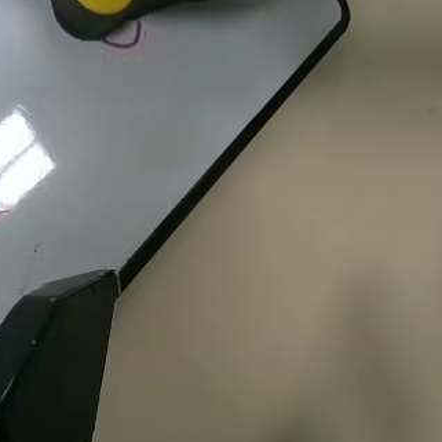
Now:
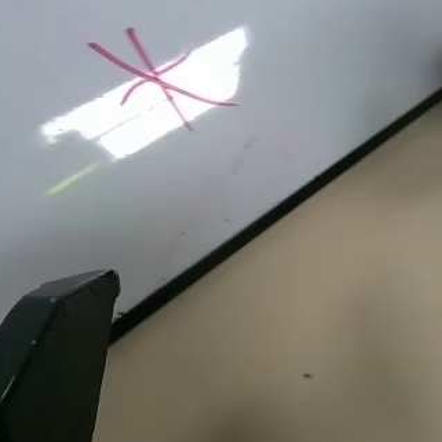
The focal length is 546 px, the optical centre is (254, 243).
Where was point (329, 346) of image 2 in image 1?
[223, 393]
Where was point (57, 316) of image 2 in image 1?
on the gripper
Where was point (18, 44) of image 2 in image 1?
out of view
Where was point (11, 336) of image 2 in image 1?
on the gripper
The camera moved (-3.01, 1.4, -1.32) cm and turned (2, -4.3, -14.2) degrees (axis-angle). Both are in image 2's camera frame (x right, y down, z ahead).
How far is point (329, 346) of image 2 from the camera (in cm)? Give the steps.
Match in image 1: (223, 393)
Lens distortion: small
Corrected for the turn = (223, 393) rotated by (-2, 4.3, 14.2) degrees = (225, 406)
Shift in x = 225 - 329 = -104 px
Pixels from centre = 225 - 254 = -29 px
Depth = (focal length * move right - pixels from centre * move ahead) / shift = (546 * (-3.01) - (-29) * (-1.32)) / (-104) = (-1643.46 - 38.28) / (-104) = -1681.74 / (-104) = 16.2 cm
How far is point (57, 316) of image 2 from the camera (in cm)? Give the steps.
Match in image 1: it moves with the camera, so can't triangulate
Estimated depth: about 7.3 cm
